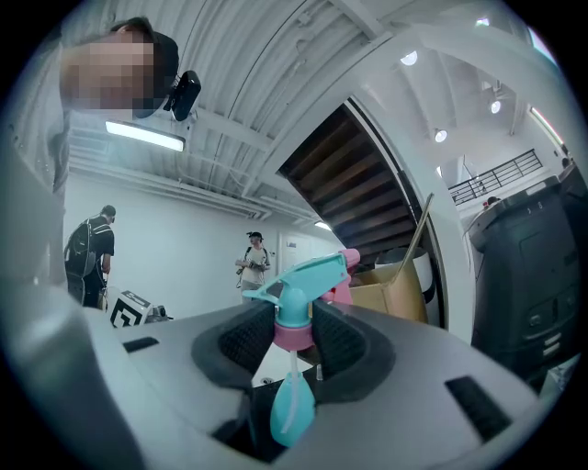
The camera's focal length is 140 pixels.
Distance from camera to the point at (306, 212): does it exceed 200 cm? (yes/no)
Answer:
Yes
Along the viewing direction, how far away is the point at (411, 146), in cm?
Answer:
50.9 cm
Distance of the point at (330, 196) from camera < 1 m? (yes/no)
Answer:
No
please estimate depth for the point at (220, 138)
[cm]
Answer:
153.3 cm
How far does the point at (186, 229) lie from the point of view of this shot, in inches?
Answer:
83.8 in
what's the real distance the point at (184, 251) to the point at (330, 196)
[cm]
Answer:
258.7 cm
